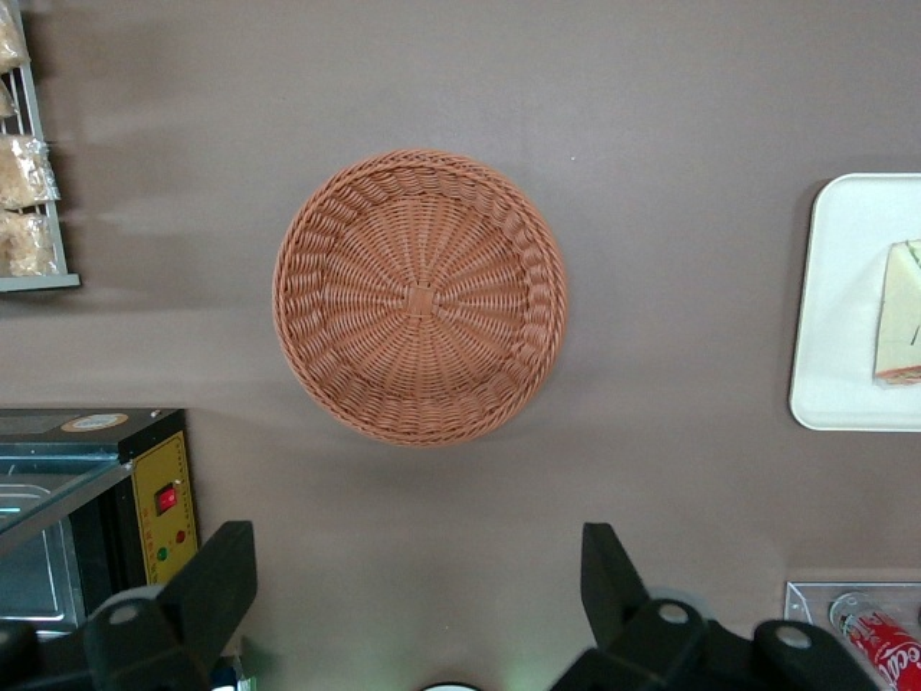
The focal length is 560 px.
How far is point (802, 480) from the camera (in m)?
0.617
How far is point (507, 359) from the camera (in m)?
0.588
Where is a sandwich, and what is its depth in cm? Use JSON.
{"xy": [898, 330], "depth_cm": 57.7}
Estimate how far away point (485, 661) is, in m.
0.685
